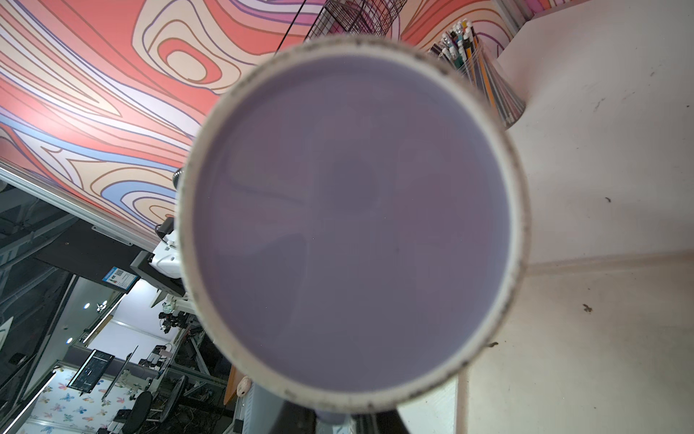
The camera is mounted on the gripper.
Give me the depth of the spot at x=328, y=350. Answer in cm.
6.1 cm
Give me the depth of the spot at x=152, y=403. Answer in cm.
221.1 cm
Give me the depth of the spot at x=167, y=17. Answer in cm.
52.0 cm
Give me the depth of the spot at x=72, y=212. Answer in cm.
62.6 cm
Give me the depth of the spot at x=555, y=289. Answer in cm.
27.3 cm
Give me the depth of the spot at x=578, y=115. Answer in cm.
35.6 cm
